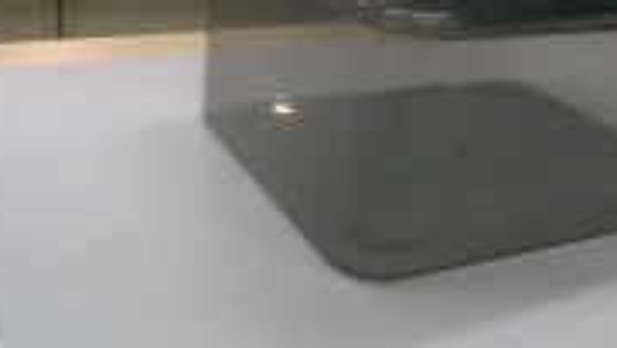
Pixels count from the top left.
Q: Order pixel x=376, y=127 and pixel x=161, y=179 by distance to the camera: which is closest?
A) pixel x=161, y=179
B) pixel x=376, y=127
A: B
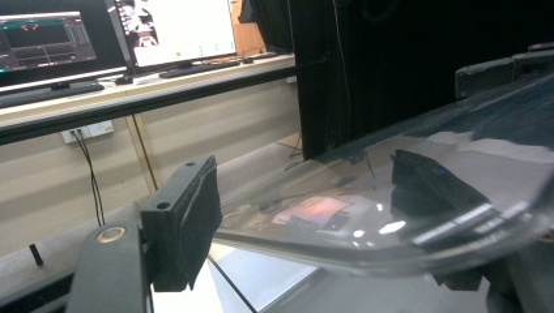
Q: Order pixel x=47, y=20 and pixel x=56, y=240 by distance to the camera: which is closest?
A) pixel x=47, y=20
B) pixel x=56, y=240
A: A
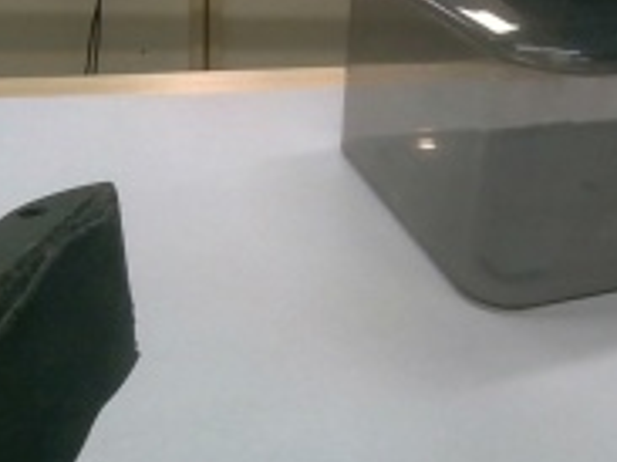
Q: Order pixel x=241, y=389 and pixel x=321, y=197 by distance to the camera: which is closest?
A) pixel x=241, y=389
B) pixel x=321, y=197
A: A
